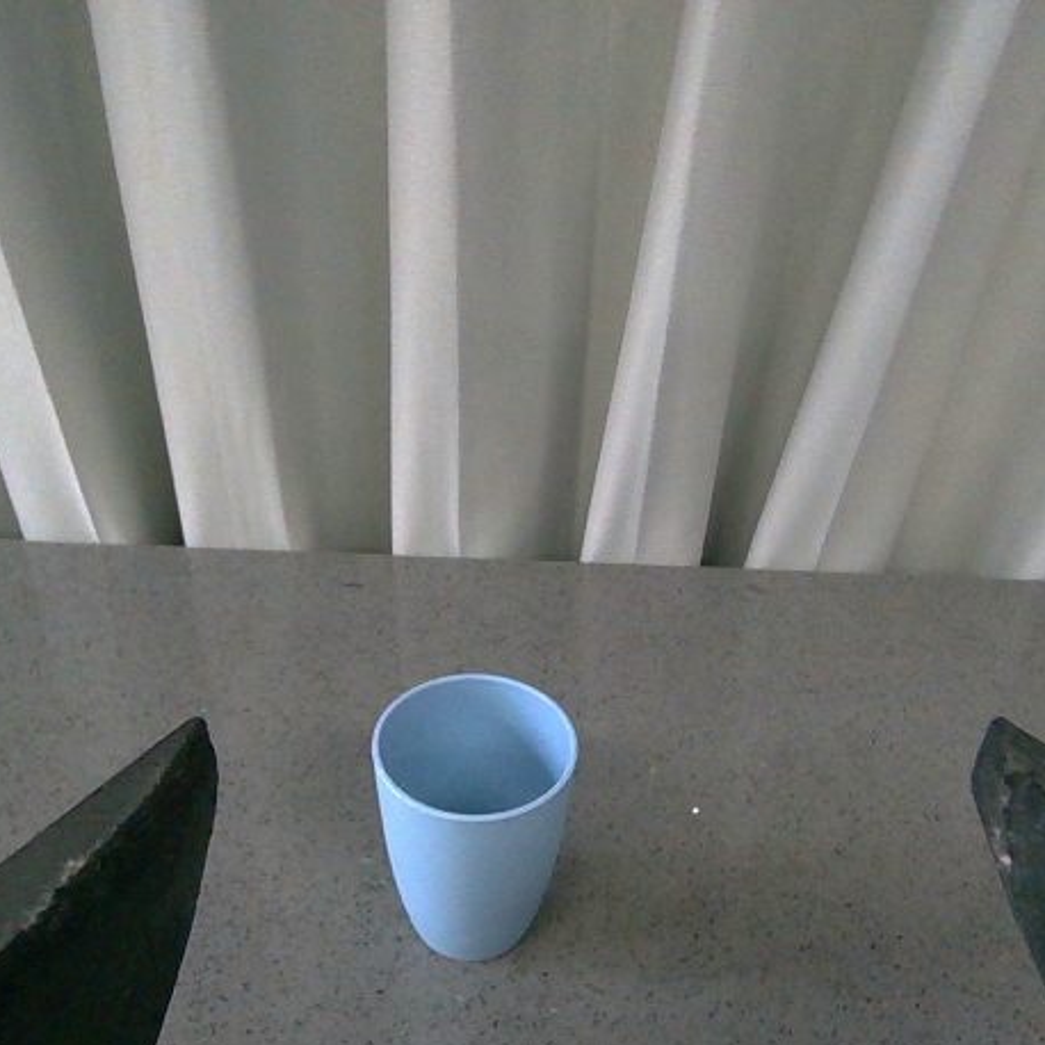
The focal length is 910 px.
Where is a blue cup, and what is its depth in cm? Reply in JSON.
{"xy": [473, 751], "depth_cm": 39.2}
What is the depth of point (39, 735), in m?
0.486
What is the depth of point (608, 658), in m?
0.559
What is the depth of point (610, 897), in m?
0.409
